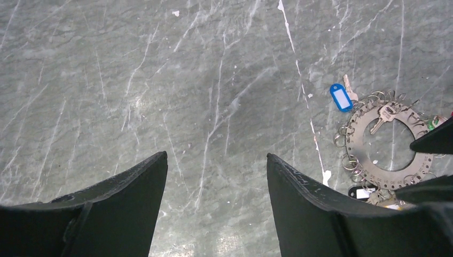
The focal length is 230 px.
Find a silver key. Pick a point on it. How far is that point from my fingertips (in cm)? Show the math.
Where the fingertips would meet: pixel (216, 157), depth: about 14.9 cm
Silver key: pixel (353, 96), depth: about 36.9 cm
Forward = object depth - fingertip depth = 36.9 - 14.9 = 22.0 cm
Right of the fingertips: about 21.1 cm
Down from the fingertips: about -7.2 cm
Distance = sqrt(forward^2 + right^2 + down^2) = sqrt(22.0^2 + 21.1^2 + (-7.2)^2) = 31.3 cm
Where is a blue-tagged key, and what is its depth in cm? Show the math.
Pixel: (338, 93)
Edge pixels: (334, 84), (348, 111)
Size in pixels = sqrt((348 - 334)^2 + (111 - 84)^2) = 30 px
Actual size: about 4.8 cm
Depth = focal length * actual size / size in pixels = 230 * 4.8 / 30 = 36.8 cm
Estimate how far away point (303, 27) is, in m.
0.39
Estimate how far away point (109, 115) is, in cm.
35.4
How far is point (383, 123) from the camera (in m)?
0.36
